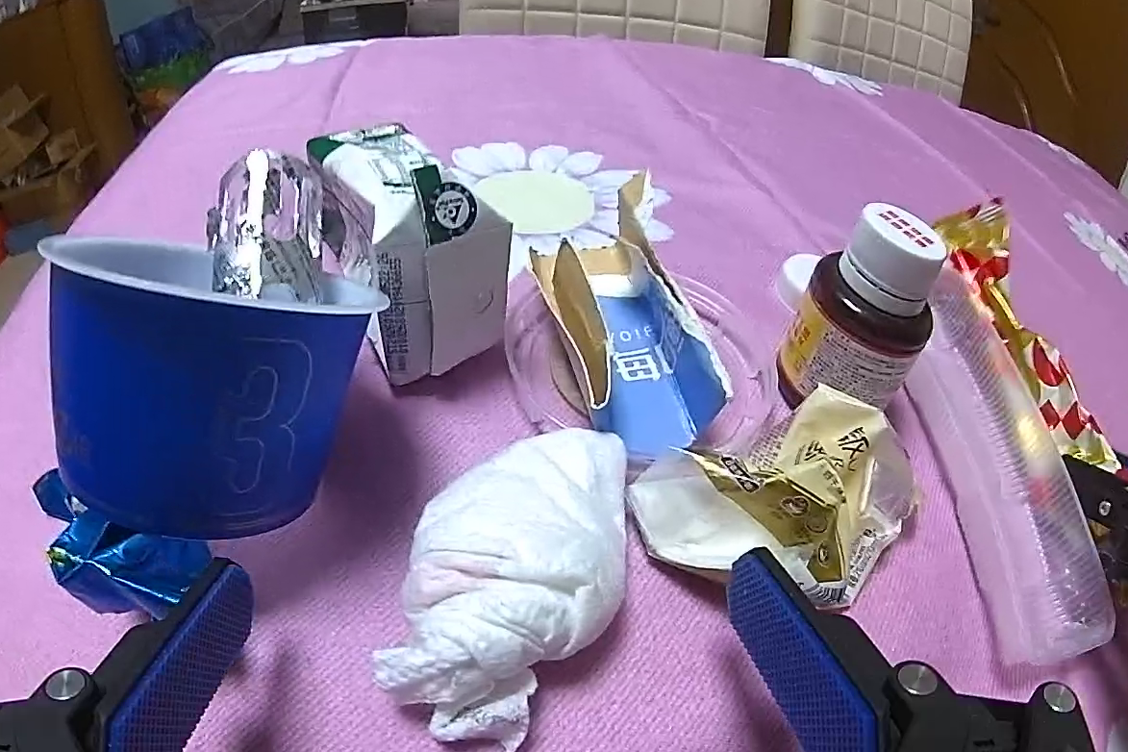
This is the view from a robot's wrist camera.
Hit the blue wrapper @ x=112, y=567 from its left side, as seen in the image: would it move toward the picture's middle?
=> yes
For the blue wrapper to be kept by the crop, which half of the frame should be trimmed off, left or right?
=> right
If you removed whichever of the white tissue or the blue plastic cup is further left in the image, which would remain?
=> the white tissue
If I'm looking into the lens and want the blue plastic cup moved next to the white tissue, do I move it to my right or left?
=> left
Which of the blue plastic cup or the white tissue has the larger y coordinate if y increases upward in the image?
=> the blue plastic cup
